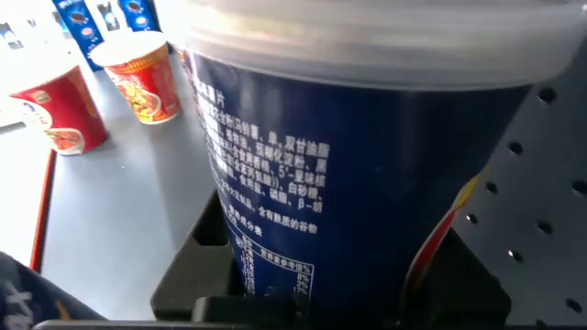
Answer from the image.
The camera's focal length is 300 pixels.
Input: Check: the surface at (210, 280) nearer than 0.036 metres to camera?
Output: No.
